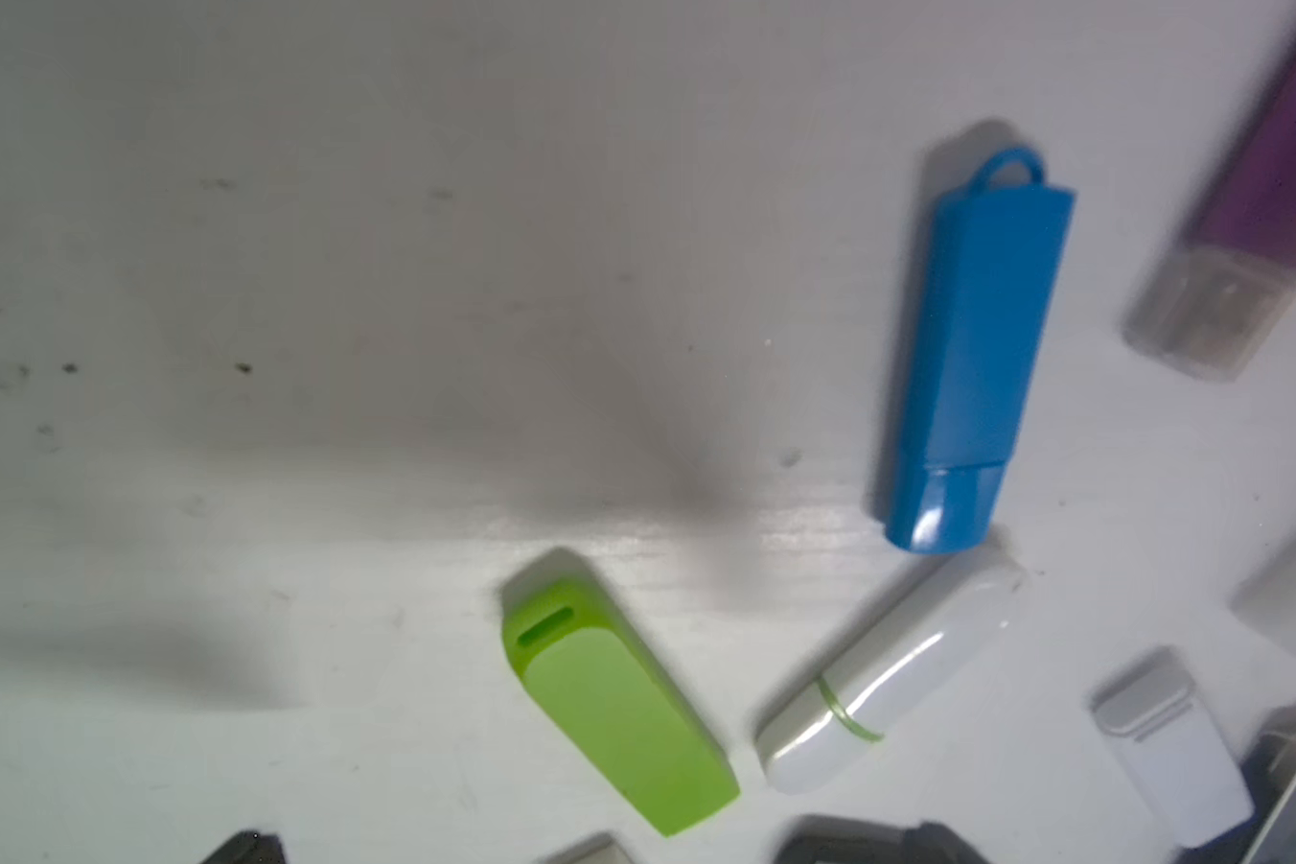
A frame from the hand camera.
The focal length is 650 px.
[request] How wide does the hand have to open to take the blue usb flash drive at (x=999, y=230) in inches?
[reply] 0.7 inches
